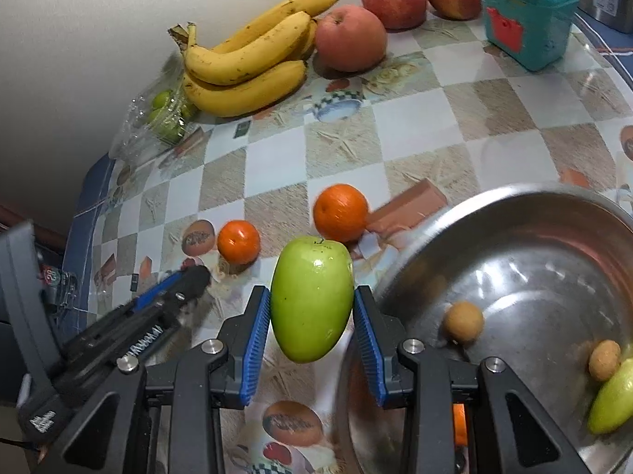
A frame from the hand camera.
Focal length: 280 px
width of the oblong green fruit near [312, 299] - 1.3 inches
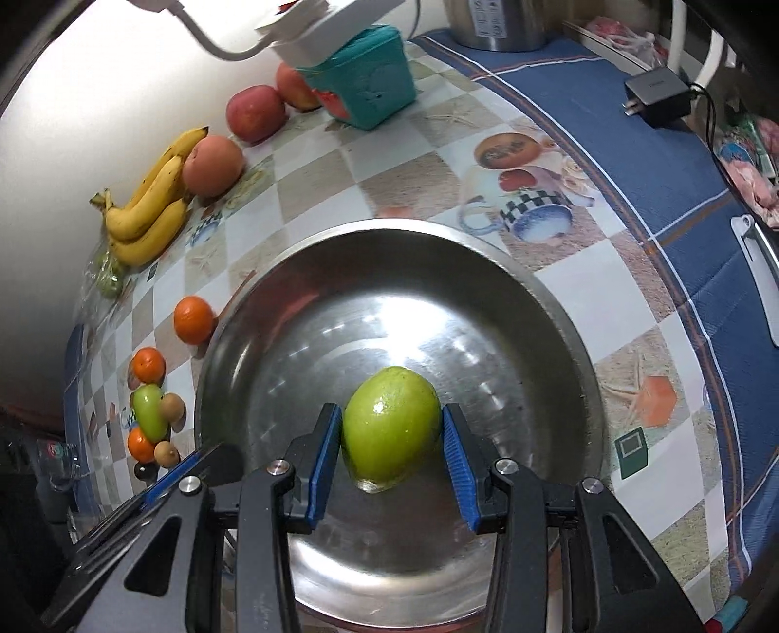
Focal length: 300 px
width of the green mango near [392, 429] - 1.8 inches
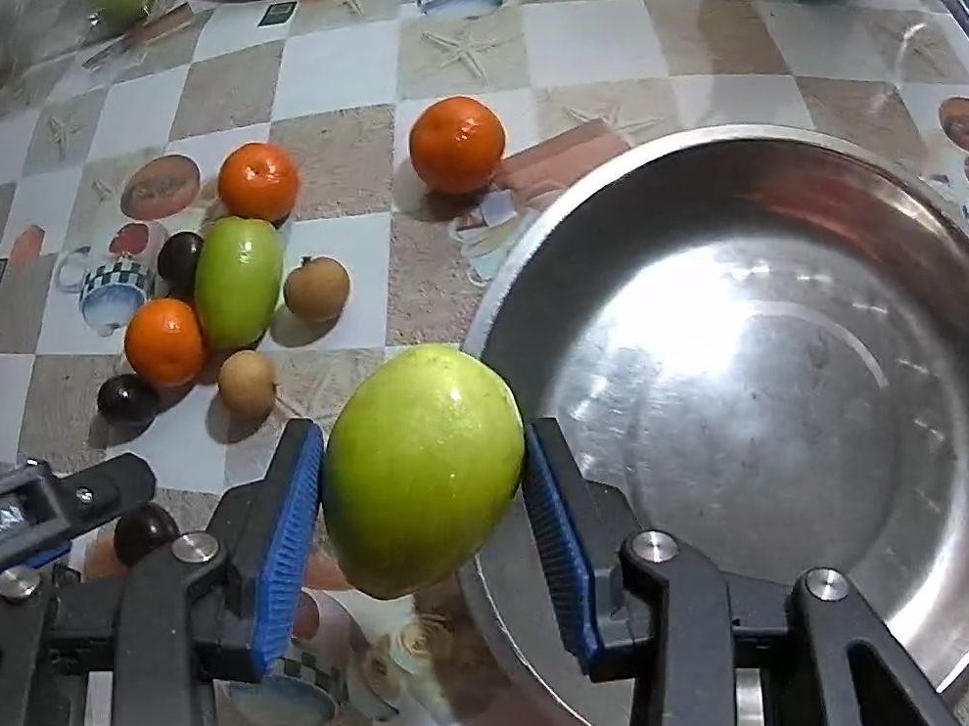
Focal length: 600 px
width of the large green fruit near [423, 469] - 1.5 inches
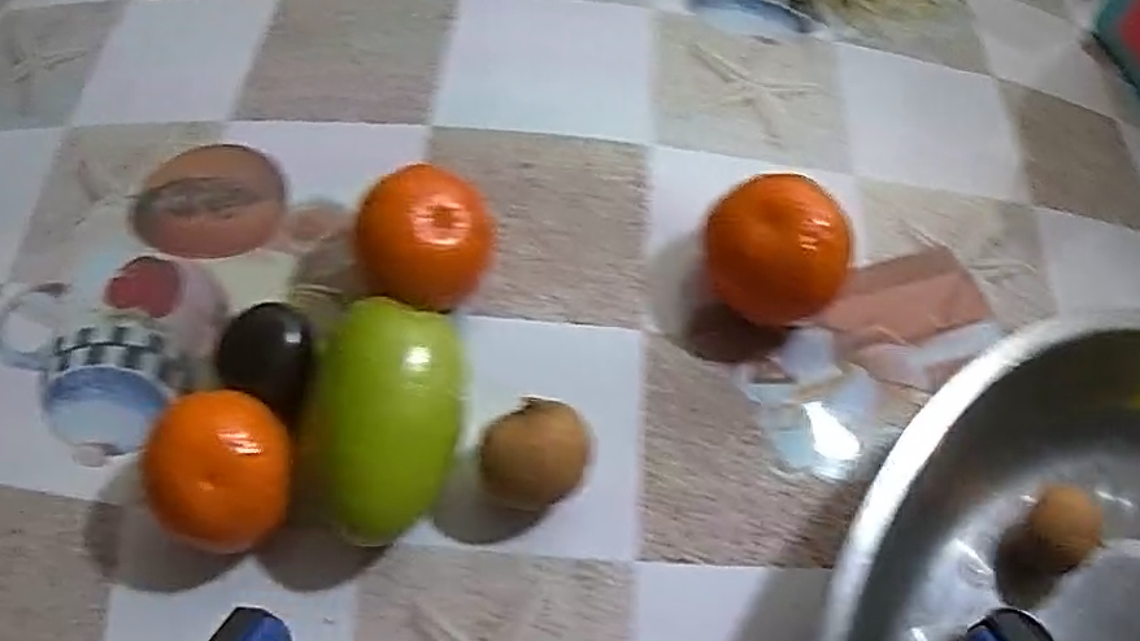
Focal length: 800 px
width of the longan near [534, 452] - 1.1 inches
